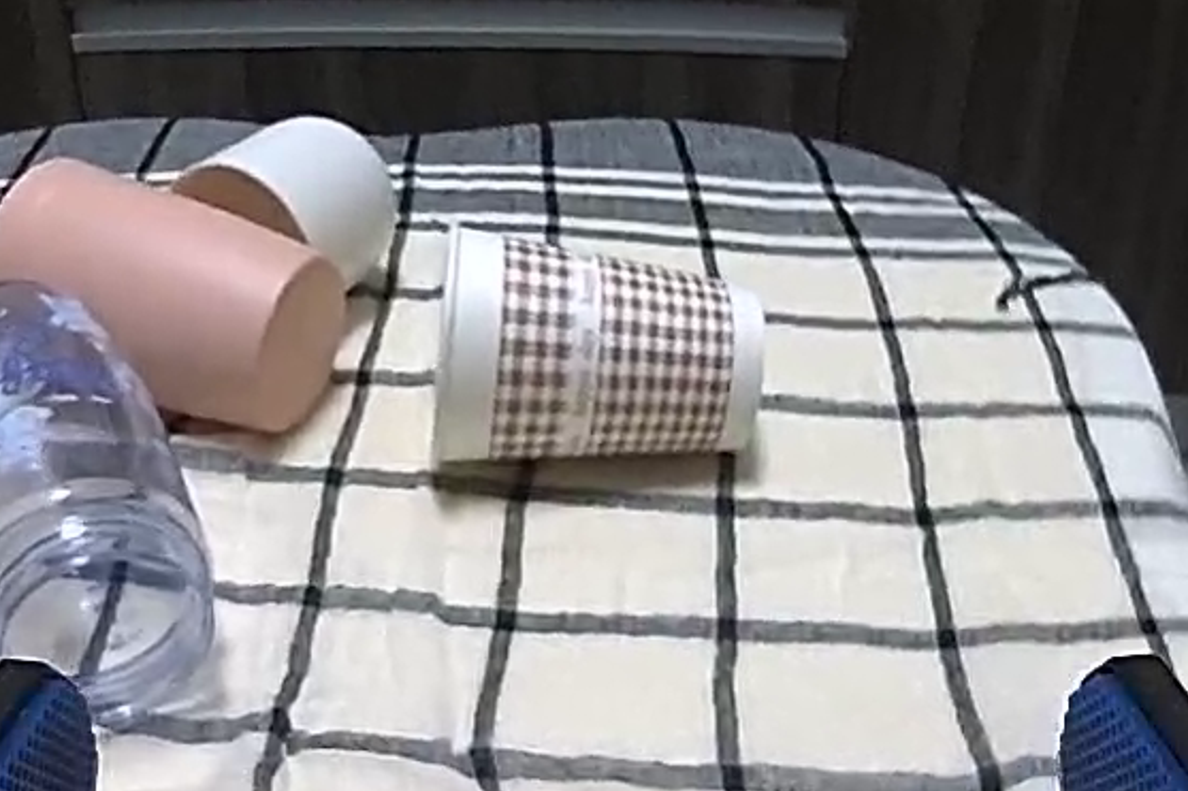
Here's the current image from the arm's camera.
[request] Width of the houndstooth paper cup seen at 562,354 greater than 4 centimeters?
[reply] yes
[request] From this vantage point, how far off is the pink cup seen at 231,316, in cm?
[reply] Roughly 37 centimeters.
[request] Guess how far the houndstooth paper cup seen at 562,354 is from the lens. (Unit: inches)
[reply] Depth: 14 inches.
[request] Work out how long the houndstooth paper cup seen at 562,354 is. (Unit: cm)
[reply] I'd say 9 centimeters.
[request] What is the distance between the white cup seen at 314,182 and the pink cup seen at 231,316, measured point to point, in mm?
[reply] Around 73 millimeters.
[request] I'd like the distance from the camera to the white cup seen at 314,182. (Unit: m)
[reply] Roughly 0.43 meters.
